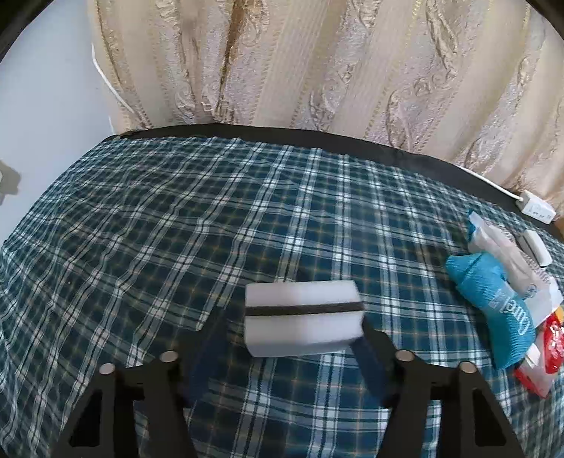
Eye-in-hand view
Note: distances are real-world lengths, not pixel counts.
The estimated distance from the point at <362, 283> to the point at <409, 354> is 0.09 m.
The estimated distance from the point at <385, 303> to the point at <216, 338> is 0.12 m.
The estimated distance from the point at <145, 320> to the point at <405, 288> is 0.19 m.
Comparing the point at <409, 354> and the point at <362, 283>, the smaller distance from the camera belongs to the point at <409, 354>.
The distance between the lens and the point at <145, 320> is 0.12 m.
